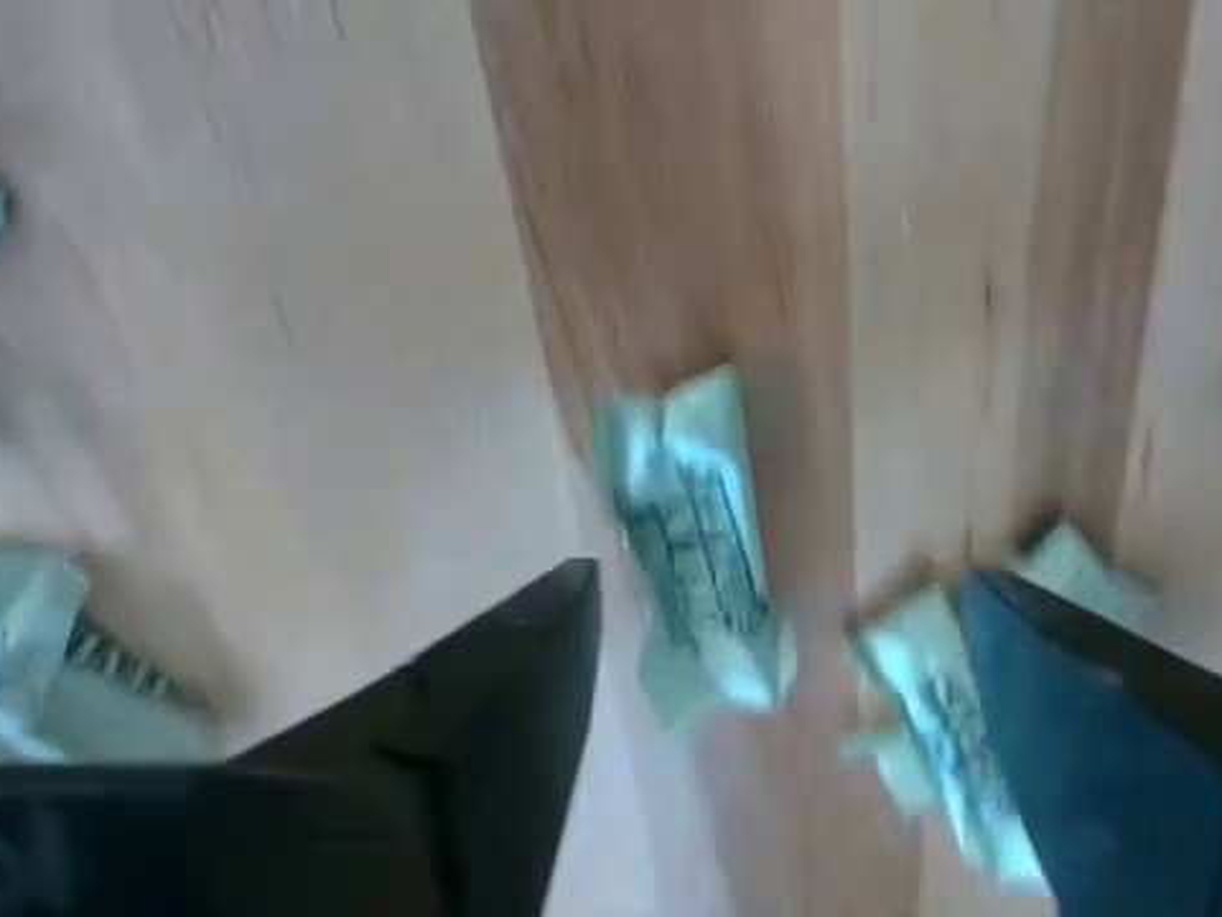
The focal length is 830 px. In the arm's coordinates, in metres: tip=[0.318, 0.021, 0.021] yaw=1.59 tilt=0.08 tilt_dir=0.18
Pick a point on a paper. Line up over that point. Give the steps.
Paper: pixel (673, 449)
Going straight down, the gripper lands at: (781, 516)
Offset right in the picture: about -0.017 m
Offset up in the picture: about 0.017 m
Picture right, in the arm's axes = (cos(yaw), sin(yaw)) = (cos(1.59), sin(1.59)) = (-0.019, 1.000)
Picture up, in the arm's axes = (-sin(yaw), cos(yaw)) = (-1.000, -0.019)
Move = offset right * picture right + offset up * picture up = -0.017 * (-0.019, 1.000) + 0.017 * (-1.000, -0.019) = (-0.017, -0.017) m
New position = tip + move = (0.318, 0.021) + (-0.017, -0.017) = (0.301, 0.004) m
Distance to move = sqrt((-0.017)^2 + (-0.017)^2) = 0.024 m
Lined up before the move (within 0.02 m)? 0.024 >= 0.02, so no
